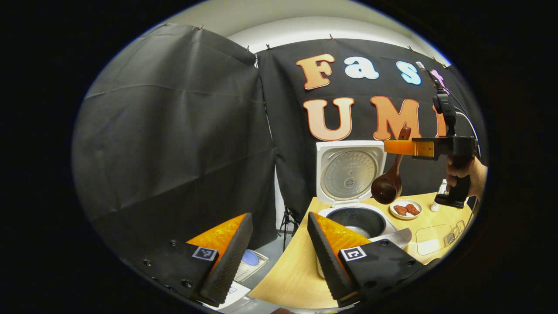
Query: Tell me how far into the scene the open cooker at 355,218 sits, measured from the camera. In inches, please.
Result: Estimated at 17 inches.
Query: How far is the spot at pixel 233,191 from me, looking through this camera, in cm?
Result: Approximately 65 centimeters.
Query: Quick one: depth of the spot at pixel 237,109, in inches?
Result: The camera is 27 inches from the spot at pixel 237,109.
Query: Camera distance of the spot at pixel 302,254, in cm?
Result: Looks like 38 centimeters.
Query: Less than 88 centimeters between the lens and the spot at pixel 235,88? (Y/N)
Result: Y.
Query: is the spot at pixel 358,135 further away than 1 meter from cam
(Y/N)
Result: N.
